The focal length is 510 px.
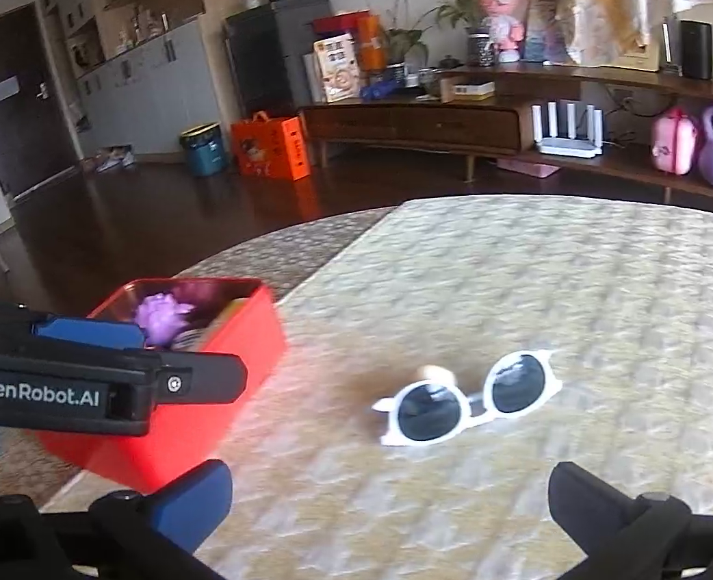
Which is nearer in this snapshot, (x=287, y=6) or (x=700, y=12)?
(x=700, y=12)

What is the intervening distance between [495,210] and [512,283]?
0.538 ft

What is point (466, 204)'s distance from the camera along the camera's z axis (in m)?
0.61

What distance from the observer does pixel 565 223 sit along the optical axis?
0.53m

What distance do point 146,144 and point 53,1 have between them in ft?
7.43

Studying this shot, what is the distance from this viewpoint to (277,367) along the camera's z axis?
0.41 metres

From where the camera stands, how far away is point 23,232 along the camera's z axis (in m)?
3.24

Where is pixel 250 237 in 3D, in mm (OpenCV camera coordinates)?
(-420, -213, 1995)

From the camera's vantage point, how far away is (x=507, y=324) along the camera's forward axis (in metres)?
0.40

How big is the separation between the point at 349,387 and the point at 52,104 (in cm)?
561.5

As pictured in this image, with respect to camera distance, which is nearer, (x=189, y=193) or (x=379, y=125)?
(x=379, y=125)

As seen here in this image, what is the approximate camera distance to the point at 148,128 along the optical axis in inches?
141.48

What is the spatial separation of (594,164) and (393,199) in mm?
790

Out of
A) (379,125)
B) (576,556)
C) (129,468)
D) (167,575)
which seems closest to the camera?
(167,575)

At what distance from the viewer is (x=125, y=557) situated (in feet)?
0.22

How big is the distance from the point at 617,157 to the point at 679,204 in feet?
0.91

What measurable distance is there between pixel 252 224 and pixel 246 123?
0.74 metres

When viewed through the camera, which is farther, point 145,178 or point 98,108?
point 98,108

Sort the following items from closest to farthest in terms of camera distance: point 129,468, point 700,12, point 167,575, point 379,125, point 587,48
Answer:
point 167,575 → point 129,468 → point 700,12 → point 587,48 → point 379,125

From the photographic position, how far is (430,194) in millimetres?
1973

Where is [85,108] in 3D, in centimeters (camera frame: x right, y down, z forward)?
(-269.0, -185.3, 432.4)

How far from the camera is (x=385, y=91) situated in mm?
2166

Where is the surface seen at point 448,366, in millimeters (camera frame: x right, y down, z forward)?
(68, 56, 369)
